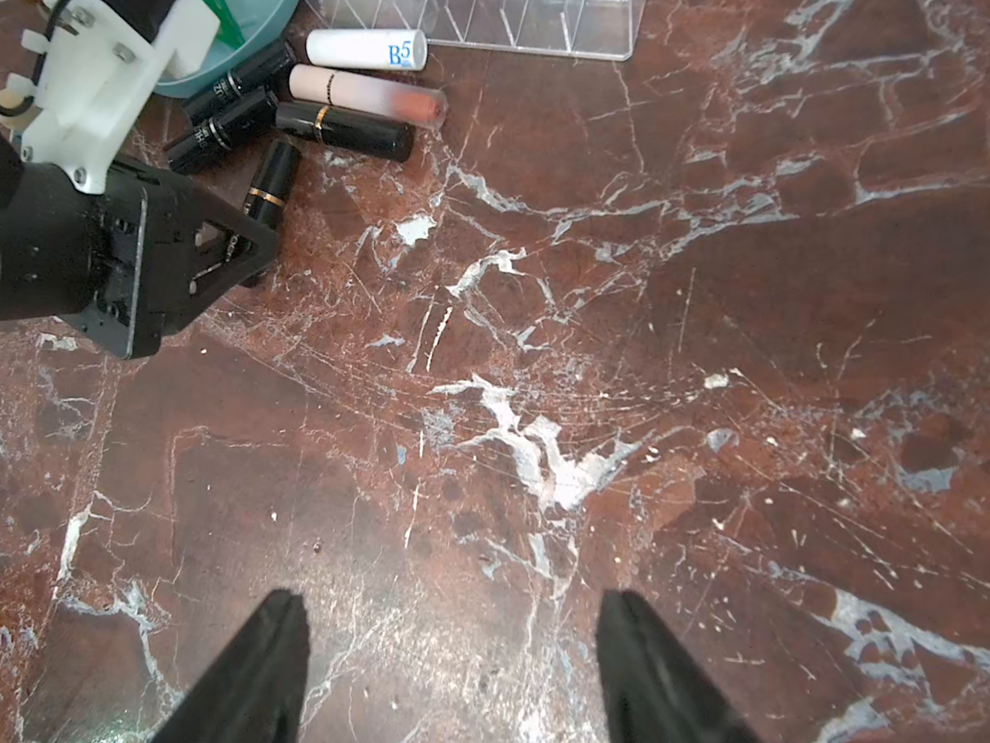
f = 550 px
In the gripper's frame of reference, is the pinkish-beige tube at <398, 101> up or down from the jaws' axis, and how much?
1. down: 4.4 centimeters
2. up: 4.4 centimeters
2
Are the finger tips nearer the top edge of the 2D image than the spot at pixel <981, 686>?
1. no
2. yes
2
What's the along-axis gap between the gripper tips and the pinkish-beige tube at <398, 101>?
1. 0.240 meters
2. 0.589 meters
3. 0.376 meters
1
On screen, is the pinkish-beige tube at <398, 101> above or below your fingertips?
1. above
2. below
1
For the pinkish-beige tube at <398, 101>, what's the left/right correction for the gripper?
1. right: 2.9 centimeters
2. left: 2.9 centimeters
2
